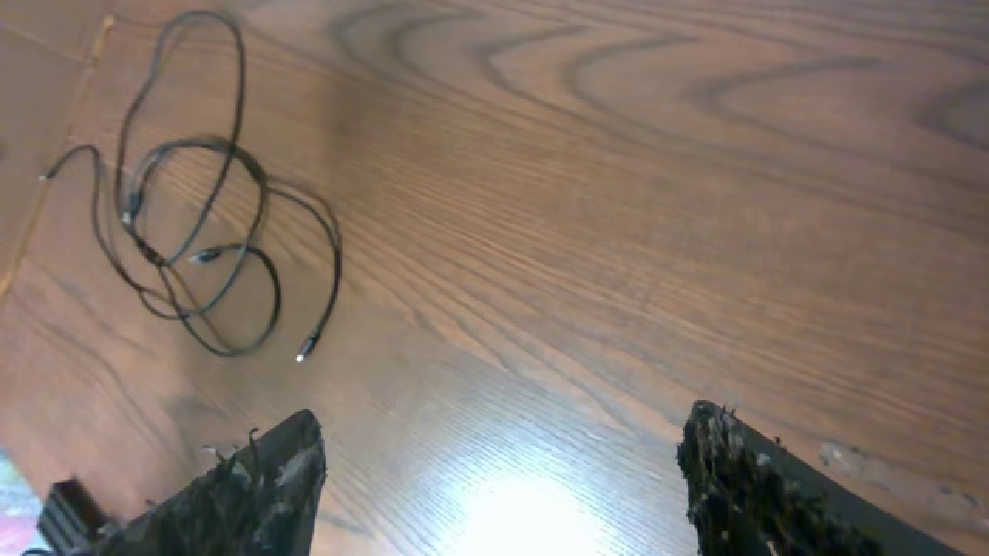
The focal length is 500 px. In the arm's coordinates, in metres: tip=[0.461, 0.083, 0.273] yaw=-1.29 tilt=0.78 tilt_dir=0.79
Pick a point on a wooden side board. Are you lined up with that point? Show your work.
Wooden side board: pixel (654, 187)
Where the gripper would land, going straight down: (669, 415)
Offset right in the image ≈ 0.002 m
Offset up in the image ≈ 0.162 m
Image right, in the arm's axes = (cos(yaw), sin(yaw)) = (cos(-1.29), sin(-1.29)) = (0.277, -0.961)
Image up, in the arm's axes = (-sin(yaw), cos(yaw)) = (0.961, 0.277)
Move = offset right × image right + offset up × image up = 0.002 × (0.277, -0.961) + 0.162 × (0.961, 0.277) = (0.156, 0.043) m
Goal = tip + move = (0.461, 0.083) + (0.156, 0.043) = (0.617, 0.126) m
Distance to move = √(0.156² + 0.043²) = 0.162 m
Lined up (within 0.02 m)? 0.162 ≥ 0.02, so no
